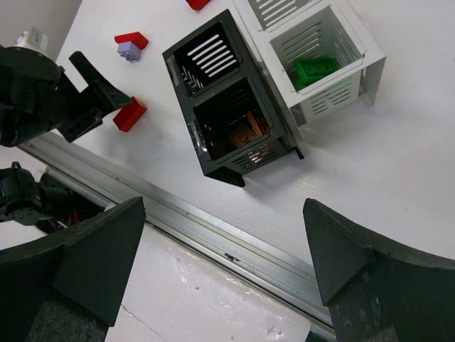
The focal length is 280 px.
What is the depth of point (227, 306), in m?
0.414
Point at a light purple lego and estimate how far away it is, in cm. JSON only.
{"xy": [129, 50], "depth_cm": 54.2}
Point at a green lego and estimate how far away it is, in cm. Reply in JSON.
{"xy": [311, 70], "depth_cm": 36.6}
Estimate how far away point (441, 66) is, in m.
0.364
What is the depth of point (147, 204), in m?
0.510
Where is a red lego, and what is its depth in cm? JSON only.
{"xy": [130, 113], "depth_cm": 52.6}
